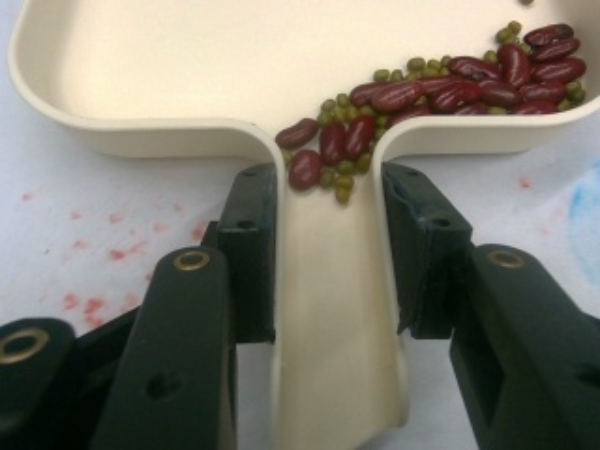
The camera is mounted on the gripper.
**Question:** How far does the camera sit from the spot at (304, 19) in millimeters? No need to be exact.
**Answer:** 136 mm

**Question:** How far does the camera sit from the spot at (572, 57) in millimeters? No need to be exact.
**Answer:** 118 mm

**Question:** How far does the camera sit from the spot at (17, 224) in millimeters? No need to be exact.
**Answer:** 122 mm

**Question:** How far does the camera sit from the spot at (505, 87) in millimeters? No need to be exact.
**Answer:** 107 mm

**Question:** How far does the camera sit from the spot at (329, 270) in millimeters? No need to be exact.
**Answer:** 101 mm

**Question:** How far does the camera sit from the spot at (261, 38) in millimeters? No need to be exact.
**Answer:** 132 mm

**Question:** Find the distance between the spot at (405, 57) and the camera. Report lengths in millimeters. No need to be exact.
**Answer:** 127 mm

